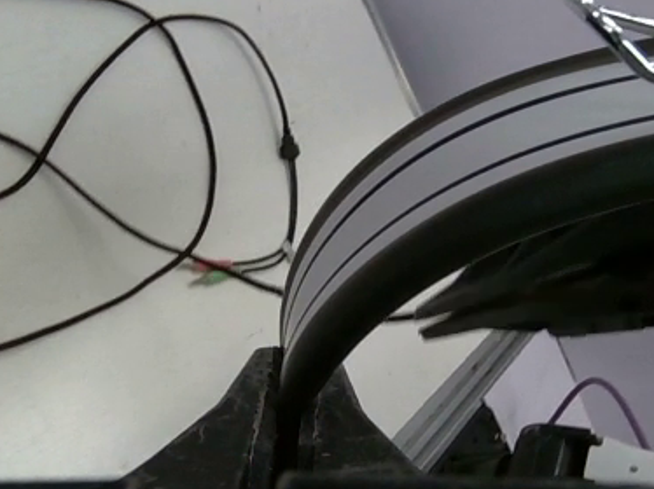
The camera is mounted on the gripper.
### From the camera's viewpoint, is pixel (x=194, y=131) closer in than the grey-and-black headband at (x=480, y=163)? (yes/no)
No

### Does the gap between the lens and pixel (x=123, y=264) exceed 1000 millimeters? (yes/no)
No

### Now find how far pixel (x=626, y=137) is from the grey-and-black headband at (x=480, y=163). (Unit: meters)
0.019 meters

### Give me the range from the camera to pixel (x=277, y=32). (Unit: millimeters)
656 millimeters

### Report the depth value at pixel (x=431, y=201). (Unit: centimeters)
9.7 centimeters

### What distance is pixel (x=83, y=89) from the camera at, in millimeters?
490 millimeters

